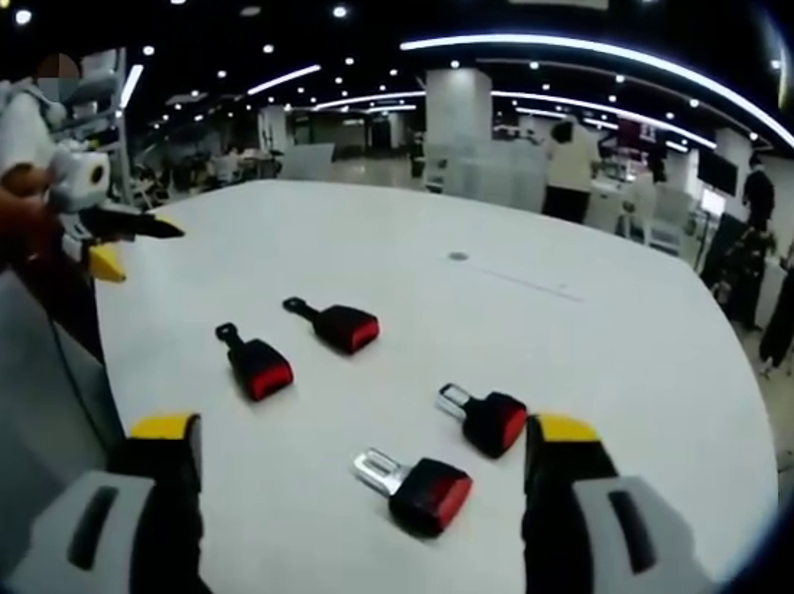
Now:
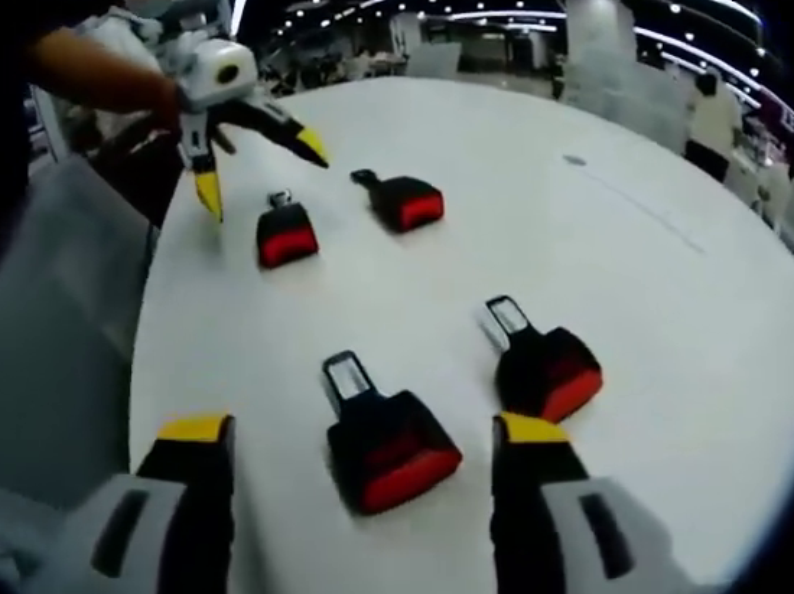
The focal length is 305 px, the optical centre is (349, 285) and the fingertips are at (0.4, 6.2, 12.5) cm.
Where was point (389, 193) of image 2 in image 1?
[330, 322]
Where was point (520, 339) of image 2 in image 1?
[469, 408]
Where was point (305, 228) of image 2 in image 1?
[282, 363]
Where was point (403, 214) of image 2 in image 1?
[352, 339]
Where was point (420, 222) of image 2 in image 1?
[364, 343]
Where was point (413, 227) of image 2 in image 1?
[359, 347]
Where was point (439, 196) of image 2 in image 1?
[375, 321]
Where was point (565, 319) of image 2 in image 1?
[493, 386]
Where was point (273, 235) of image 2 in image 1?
[256, 373]
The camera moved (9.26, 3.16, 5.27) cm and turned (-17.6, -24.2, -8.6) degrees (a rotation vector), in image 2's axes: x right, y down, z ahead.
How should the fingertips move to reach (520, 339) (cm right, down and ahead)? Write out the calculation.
Match in image 1: (469, 408)
Lens distortion: large, but it has little effect on this depth
Without the rotation = (469, 408) rotated by (17.6, 24.2, 8.6) degrees = (618, 357)
Parallax in x = 618 - 520 = 98 px
Pixels from centre = 618 - 349 = 269 px
Depth = (focal length × move right - pixels from centre × move ahead) / parallax = (305 × 9.26 - 269 × 5.27) / 98 = (2824.3 - 1417.63) / 98 = 1406.67 / 98 = 14.4 cm
Right of the camera ≈ 9.3 cm
Down from the camera ≈ 2.9 cm
Offset = (right, down, depth) - fingertips = (9.3, 2.9, 14.4) - (0.4, 6.2, 12.5) = (8.9, -3.3, 1.9) cm
Between the fingers? no
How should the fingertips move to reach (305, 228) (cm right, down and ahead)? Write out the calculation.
Match in image 1: (282, 363)
Lens distortion: small
Without the rotation = (282, 363) rotated by (17.6, 24.2, 8.6) degrees = (410, 266)
Parallax in x = 410 - 305 = 105 px
Pixels from centre = 410 - 349 = 61 px
Depth = (focal length × move right - pixels from centre × move ahead) / parallax = (305 × 9.26 - 61 × 5.27) / 105 = (2824.3 - 321.47) / 105 = 2502.83 / 105 = 23.8 cm
Right of the camera = (x - centre x) × depth / focal length = (305 - 349) × 23.8 / 305 = -3.4 cm
Down from the camera = (y - centre y) × depth / focal length = (228 - 285) × 23.8 / 305 = -4.4 cm
Offset = (right, down, depth) - fingertips = (-3.4, -4.4, 23.8) - (0.4, 6.2, 12.5) = (-3.8, -10.6, 11.3) cm
Between the fingers? no
